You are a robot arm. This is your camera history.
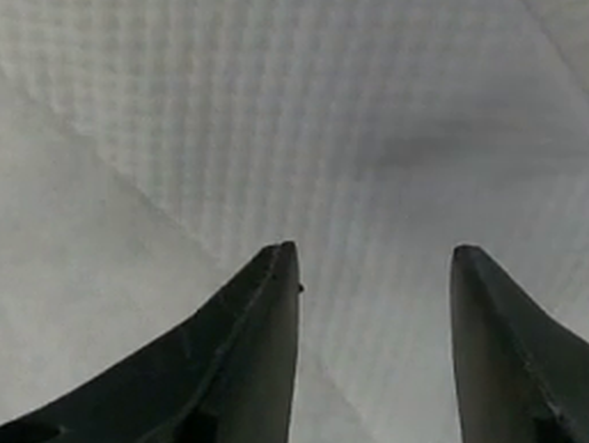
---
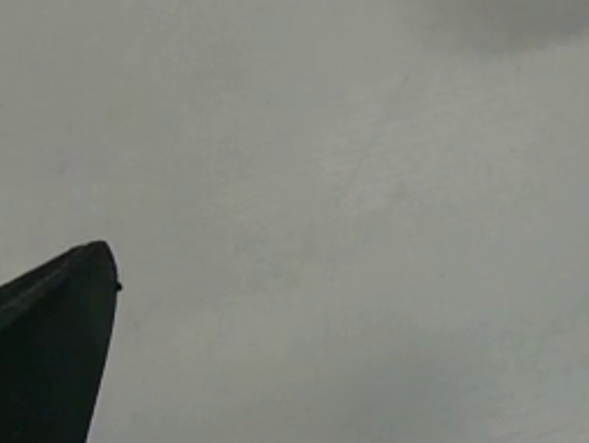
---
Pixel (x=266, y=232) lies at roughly 38.8 cm from the camera.
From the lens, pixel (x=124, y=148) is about 39.6 cm away.
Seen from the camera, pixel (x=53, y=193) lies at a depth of 39.8 cm.
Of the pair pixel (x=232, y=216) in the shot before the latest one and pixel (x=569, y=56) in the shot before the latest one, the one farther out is pixel (x=232, y=216) in the shot before the latest one.
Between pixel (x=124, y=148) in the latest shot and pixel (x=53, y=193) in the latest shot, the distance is 3.6 cm.
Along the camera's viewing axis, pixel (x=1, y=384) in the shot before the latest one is 23.1 cm out.
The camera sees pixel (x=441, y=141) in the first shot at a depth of 17.9 cm.
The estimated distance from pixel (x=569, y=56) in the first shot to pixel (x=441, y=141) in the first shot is 3.0 cm.
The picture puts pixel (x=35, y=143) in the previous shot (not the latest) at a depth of 19.3 cm.
